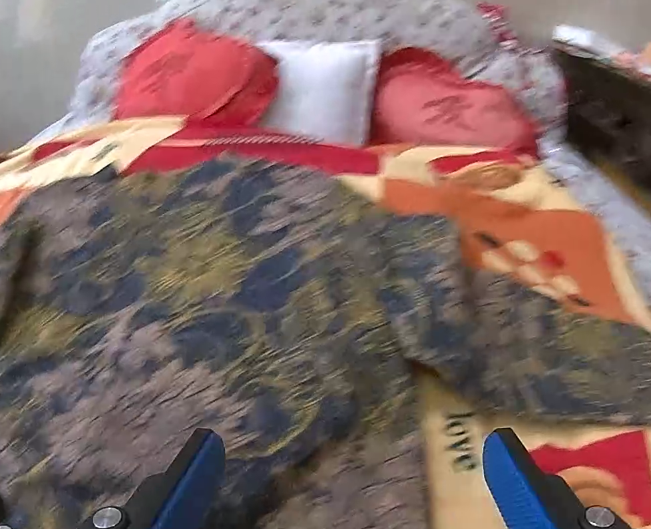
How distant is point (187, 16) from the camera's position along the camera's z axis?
88.3cm

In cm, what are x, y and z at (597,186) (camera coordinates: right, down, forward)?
(63.8, -21.2, 81.3)

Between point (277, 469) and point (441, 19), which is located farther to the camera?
point (441, 19)

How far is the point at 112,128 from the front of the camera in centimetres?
57.7

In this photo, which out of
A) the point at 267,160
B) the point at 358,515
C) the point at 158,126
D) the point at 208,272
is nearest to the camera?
the point at 358,515

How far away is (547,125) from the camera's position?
1003mm

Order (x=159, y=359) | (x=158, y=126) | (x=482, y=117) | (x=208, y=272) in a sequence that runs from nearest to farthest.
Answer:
1. (x=159, y=359)
2. (x=208, y=272)
3. (x=158, y=126)
4. (x=482, y=117)

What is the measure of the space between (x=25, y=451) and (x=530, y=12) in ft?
5.240

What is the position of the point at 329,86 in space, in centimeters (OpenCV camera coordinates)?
(0.4, -39.3, 84.5)

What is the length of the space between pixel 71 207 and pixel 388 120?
2.339 ft

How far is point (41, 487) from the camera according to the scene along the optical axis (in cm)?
18.5

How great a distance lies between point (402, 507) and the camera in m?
0.204

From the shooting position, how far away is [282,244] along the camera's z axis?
1.166 feet

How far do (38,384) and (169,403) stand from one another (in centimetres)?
11.9

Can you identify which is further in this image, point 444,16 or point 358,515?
point 444,16

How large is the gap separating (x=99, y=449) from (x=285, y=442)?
11.8 cm

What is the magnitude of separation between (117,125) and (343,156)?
0.381m

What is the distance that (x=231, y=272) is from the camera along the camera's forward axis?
1.127 feet

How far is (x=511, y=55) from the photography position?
96.0 centimetres

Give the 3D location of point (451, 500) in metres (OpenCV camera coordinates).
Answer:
(0.080, 0.149, 0.222)

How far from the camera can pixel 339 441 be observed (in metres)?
0.238

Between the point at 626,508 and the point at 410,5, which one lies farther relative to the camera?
the point at 410,5

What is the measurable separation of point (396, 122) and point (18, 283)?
0.803m
